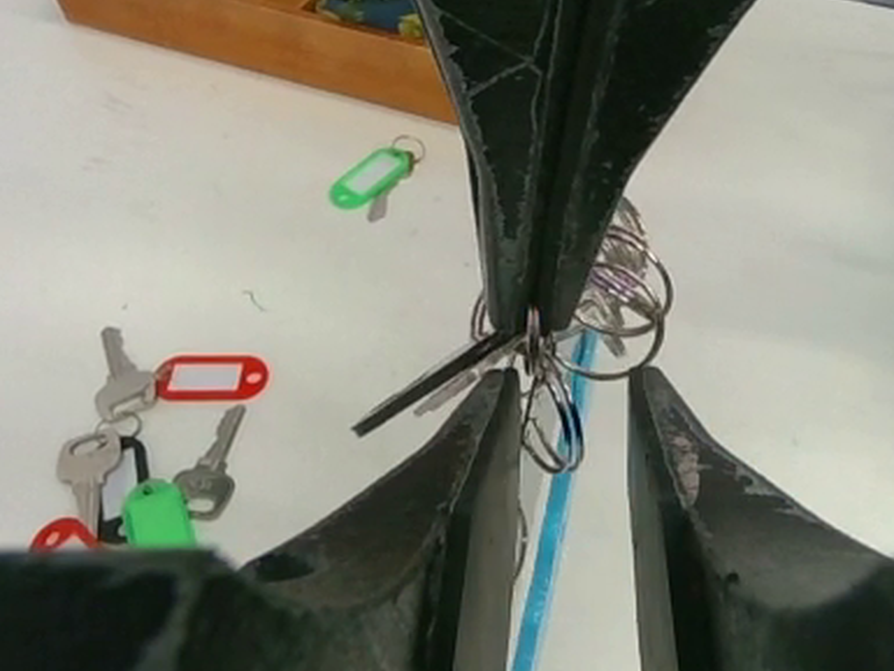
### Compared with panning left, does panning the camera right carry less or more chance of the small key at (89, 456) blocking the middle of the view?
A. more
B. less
B

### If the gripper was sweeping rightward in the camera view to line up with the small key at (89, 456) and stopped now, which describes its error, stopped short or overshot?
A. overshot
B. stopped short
A

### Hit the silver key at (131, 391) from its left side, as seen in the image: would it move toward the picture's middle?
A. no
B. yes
B

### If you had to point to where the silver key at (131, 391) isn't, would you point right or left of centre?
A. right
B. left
A

